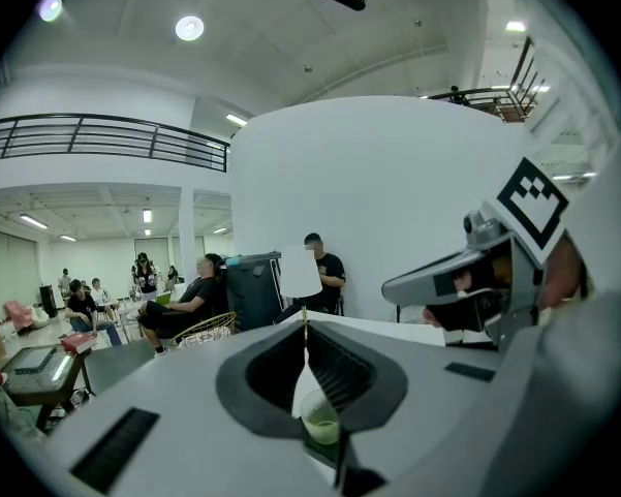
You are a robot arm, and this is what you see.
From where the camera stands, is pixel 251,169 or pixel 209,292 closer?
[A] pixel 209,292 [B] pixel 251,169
[A]
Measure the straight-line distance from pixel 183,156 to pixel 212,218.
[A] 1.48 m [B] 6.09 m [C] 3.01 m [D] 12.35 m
[C]
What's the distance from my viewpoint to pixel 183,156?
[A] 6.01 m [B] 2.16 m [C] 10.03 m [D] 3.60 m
[B]
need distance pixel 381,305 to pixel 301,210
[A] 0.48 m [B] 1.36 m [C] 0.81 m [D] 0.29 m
[B]
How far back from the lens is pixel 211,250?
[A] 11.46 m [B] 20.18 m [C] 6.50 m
[C]
